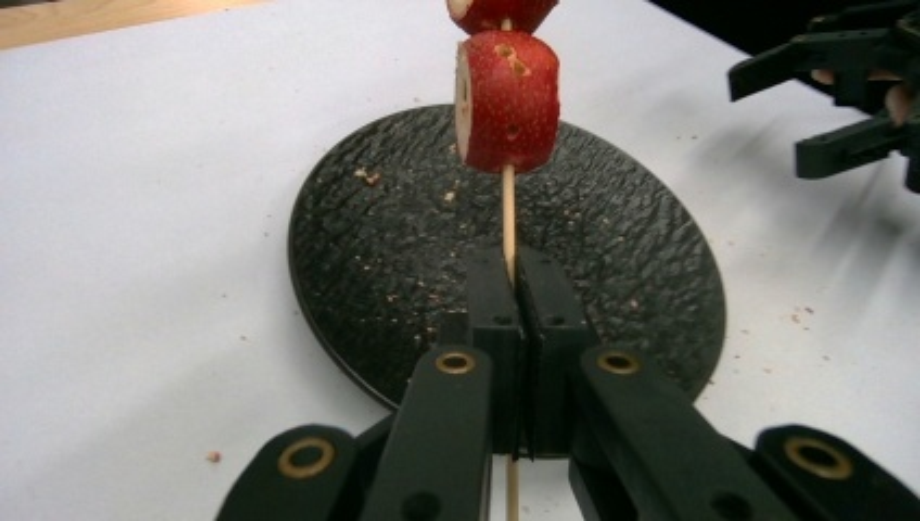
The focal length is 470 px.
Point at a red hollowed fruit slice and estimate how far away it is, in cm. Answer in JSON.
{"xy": [506, 98], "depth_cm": 9.5}
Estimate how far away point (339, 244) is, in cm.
21.3
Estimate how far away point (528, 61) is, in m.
0.096
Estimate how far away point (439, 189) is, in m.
0.254
